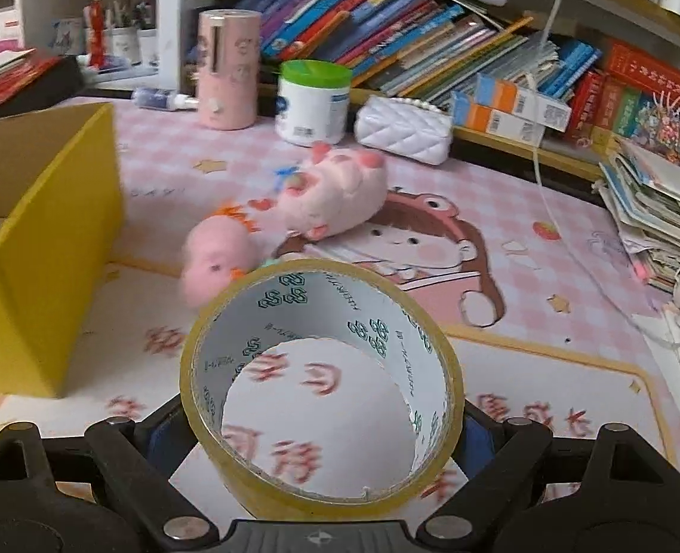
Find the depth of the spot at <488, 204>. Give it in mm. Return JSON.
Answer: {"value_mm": 520}
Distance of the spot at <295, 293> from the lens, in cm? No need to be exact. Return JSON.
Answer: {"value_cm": 15}
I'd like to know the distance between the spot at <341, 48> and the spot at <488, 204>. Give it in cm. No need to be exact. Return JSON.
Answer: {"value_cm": 33}
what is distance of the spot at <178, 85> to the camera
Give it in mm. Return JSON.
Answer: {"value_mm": 613}
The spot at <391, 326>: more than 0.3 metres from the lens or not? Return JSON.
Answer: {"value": false}
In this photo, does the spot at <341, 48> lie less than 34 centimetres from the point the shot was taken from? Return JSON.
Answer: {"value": false}
